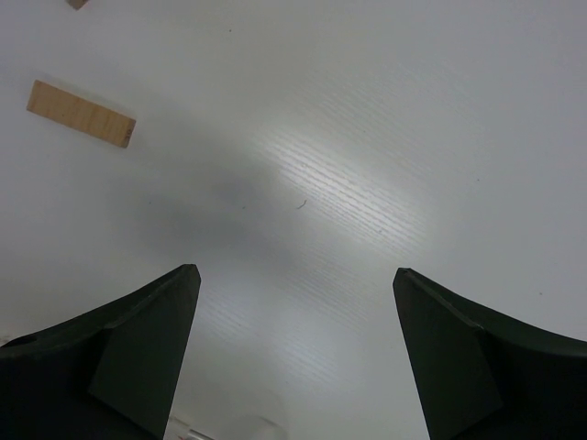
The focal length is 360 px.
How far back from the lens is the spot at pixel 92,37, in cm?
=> approx. 28.4 centimeters
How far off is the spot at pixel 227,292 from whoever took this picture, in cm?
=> approx. 32.3 centimeters
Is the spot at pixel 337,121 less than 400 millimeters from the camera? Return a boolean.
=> true
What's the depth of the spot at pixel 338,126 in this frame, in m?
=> approx. 0.309 meters
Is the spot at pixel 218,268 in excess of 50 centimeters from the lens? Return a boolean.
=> false
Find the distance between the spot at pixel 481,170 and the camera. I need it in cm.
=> approx. 32.5 centimeters
